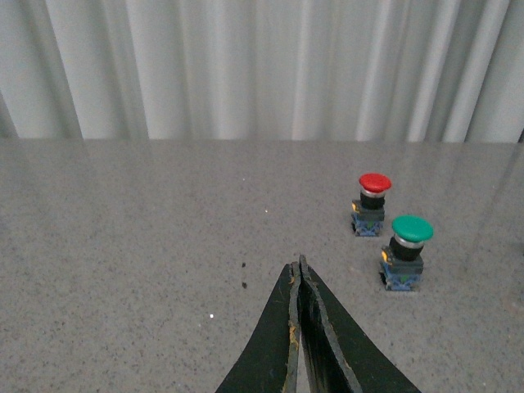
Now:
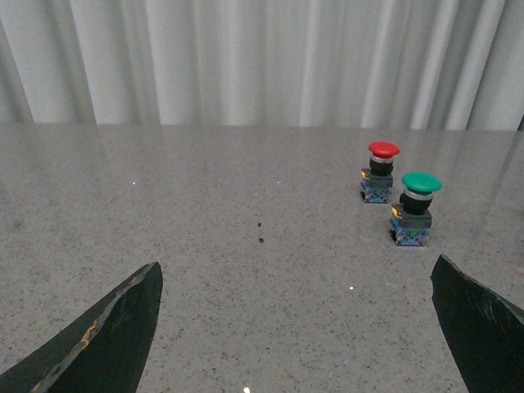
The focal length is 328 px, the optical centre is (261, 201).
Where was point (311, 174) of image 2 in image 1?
[301, 200]
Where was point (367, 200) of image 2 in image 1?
[358, 233]
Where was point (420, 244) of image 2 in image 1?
[411, 289]
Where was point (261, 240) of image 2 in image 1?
[244, 285]
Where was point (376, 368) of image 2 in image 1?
out of view
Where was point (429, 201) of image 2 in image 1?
[420, 248]
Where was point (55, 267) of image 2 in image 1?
[25, 321]
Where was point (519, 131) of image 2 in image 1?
[519, 143]
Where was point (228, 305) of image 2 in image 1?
[205, 370]
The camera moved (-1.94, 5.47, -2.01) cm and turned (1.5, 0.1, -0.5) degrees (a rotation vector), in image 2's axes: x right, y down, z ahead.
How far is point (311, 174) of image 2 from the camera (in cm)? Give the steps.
Same point in image 1: (301, 200)
Lens distortion: small
With the camera's turn undone = (301, 200) rotated by (-1.5, -0.1, 0.5) degrees = (300, 209)
Shift in y = 209 - 174 = 35 px
Pixels from centre = 209 - 201 = 8 px
Depth = (focal length × move down - pixels from centre × move ahead) / shift = (328 × 5.47 - 8 × (-2.01)) / 35 = (1794.16 - (-16.08)) / 35 = 1810.24 / 35 = 51.7 cm
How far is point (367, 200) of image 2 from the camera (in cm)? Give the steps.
Same point in image 1: (358, 233)
Lens distortion: small
With the camera's turn undone = (358, 233) rotated by (-1.5, -0.1, 0.5) degrees = (357, 243)
Shift in y = 243 - 200 = 43 px
Pixels from centre = 243 - 201 = 42 px
Depth = (focal length × move down - pixels from centre × move ahead) / shift = (328 × 5.47 - 42 × (-2.01)) / 43 = (1794.16 - (-84.42)) / 43 = 1878.58 / 43 = 43.7 cm
